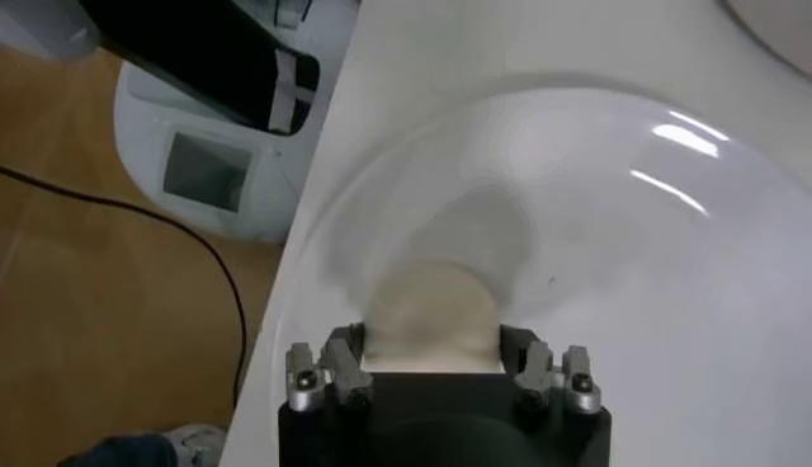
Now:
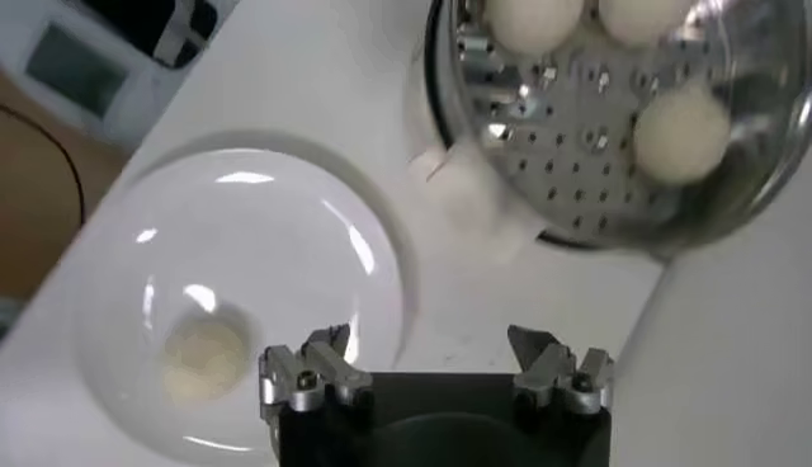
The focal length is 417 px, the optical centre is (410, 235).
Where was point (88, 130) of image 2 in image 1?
[226, 229]
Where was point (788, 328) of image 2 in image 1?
out of view
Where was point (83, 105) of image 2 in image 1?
[217, 207]
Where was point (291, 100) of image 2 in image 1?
[510, 27]
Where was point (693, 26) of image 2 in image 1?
out of view
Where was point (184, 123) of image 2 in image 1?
[365, 114]
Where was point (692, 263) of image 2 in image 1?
out of view
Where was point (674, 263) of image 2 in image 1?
out of view
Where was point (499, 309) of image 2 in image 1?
out of view
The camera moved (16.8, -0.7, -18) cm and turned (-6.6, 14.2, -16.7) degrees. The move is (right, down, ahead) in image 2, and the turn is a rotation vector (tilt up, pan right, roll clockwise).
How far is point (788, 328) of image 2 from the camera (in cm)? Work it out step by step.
In image 1: out of view, so can't triangulate
Depth ~ 38.5 cm
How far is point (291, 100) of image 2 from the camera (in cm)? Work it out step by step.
In image 1: (510, 27)
Lens distortion: small
Without the rotation = (510, 27) rotated by (6.6, -14.2, 16.7) degrees = (472, -1)
Parallax in x = 472 - 291 = 181 px
Pixels from centre = 472 - 410 = 62 px
Depth = (focal length * move right - pixels from centre * move ahead) / parallax = (417 * 16.8 - 62 * (-18)) / 181 = (7005.6 - (-1116)) / 181 = 8121.6 / 181 = 44.9 cm
